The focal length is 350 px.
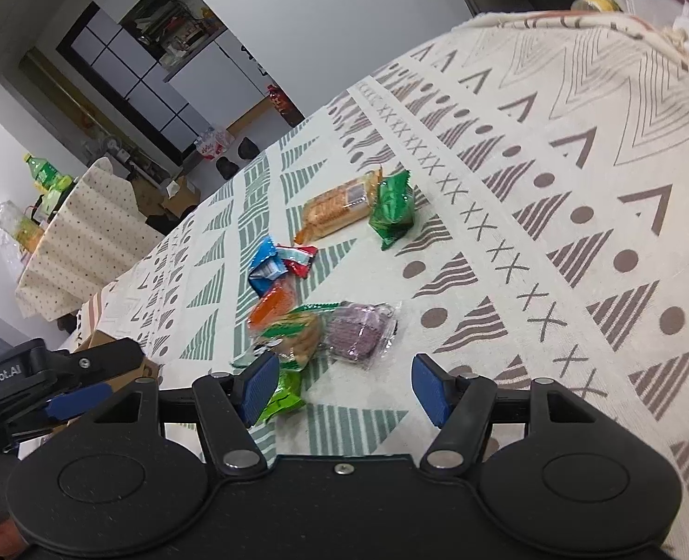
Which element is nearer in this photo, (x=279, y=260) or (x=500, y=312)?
(x=500, y=312)

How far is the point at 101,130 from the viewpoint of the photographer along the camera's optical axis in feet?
7.783

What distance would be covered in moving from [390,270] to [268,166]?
0.349 m

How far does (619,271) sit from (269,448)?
258 mm

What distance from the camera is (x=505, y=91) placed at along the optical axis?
0.921ft

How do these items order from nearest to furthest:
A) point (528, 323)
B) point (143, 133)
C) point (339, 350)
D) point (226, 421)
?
point (226, 421)
point (528, 323)
point (339, 350)
point (143, 133)

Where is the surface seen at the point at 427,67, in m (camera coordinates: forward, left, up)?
(0.393, -0.112, 0.284)

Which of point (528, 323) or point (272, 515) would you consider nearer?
point (272, 515)

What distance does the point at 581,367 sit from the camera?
0.143 meters

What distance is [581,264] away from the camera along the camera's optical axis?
17.1 cm

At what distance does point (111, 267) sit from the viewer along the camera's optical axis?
82.5 centimetres

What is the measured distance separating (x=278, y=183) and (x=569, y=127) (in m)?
0.362

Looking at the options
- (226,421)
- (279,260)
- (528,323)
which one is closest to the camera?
(226,421)

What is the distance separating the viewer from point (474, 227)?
0.237 metres

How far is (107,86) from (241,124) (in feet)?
4.933

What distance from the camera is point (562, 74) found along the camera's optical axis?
23.3cm

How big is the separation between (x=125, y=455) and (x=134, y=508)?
0.048 ft

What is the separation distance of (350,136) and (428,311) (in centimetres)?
27.9

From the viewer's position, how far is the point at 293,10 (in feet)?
3.287

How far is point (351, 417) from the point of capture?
0.690 feet

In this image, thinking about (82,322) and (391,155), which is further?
(82,322)

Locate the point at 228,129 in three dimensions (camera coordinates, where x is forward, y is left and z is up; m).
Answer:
(2.397, 0.900, 1.159)

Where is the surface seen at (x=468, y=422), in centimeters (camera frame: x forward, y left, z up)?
(6.9, -2.7, -3.1)
